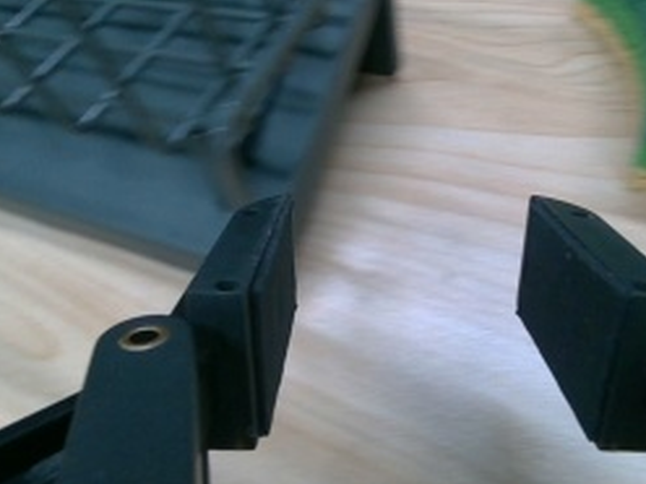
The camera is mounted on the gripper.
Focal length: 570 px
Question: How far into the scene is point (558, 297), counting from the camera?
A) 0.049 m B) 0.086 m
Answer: B)

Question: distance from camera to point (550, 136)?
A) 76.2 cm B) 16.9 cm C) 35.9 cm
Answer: B)

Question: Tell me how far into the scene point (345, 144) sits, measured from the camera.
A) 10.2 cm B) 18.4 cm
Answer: B)

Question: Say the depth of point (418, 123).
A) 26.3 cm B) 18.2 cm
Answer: B)

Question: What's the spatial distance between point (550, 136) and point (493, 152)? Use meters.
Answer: 0.018 m

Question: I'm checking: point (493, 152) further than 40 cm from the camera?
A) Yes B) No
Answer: B)

